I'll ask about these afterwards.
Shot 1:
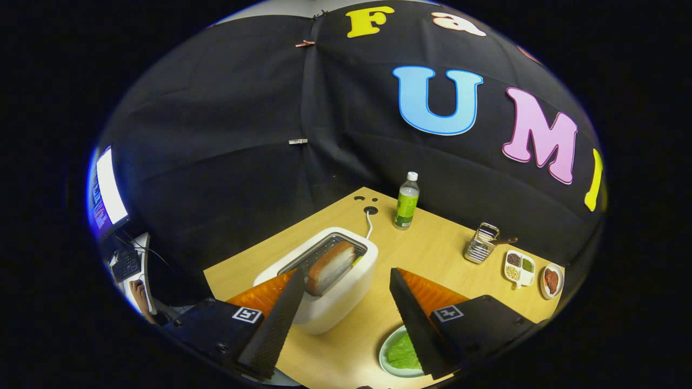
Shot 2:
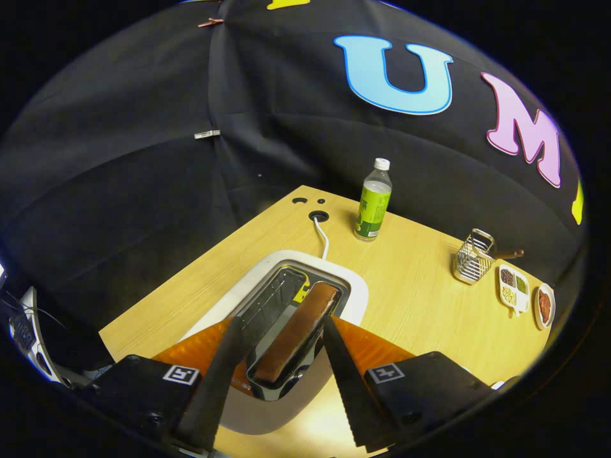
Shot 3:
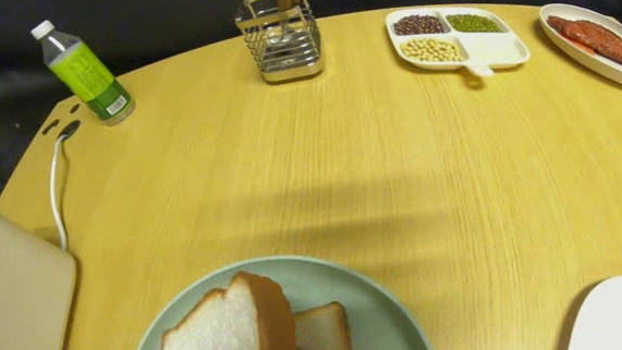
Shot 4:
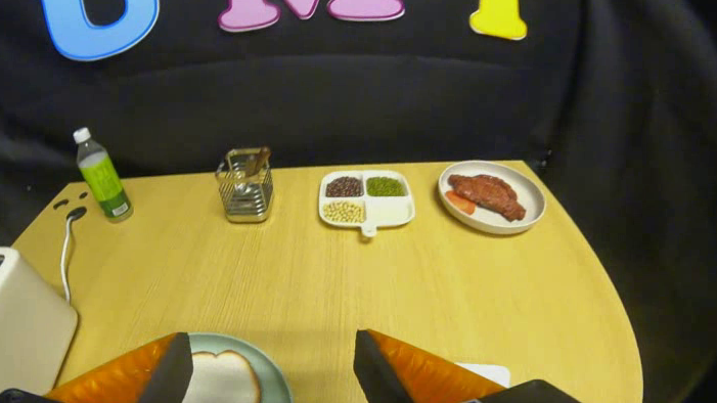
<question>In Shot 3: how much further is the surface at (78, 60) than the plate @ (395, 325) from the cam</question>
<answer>21.1 centimeters</answer>
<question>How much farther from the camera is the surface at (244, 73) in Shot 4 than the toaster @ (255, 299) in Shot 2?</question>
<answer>44.7 centimeters</answer>
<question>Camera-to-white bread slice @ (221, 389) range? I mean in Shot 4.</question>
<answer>26.8 centimeters</answer>
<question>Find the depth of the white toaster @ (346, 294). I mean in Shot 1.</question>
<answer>22.7 centimeters</answer>
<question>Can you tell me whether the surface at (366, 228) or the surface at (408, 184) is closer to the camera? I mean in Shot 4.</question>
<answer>The surface at (366, 228)</answer>
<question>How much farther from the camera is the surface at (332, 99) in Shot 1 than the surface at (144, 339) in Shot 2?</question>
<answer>52.9 centimeters</answer>
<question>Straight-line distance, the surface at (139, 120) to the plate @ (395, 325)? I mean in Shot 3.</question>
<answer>45.7 centimeters</answer>
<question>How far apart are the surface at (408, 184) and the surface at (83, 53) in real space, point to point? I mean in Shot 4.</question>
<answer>79.3 centimeters</answer>
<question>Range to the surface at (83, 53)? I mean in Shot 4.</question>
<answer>49.0 centimeters</answer>
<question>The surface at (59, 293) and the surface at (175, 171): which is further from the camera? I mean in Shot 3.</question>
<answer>The surface at (175, 171)</answer>
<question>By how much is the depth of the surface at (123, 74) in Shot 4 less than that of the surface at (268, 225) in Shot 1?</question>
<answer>29.8 centimeters</answer>
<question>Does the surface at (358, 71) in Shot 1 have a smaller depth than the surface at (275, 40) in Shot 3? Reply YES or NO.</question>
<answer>NO</answer>
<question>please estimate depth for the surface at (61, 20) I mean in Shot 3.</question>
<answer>52.1 centimeters</answer>
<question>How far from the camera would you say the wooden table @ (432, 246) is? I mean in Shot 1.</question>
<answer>50.5 centimeters</answer>
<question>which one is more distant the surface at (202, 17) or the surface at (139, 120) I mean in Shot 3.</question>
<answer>The surface at (202, 17)</answer>
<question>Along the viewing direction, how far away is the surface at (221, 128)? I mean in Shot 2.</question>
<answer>65.5 centimeters</answer>
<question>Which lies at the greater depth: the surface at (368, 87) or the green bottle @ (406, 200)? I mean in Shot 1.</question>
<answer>The surface at (368, 87)</answer>
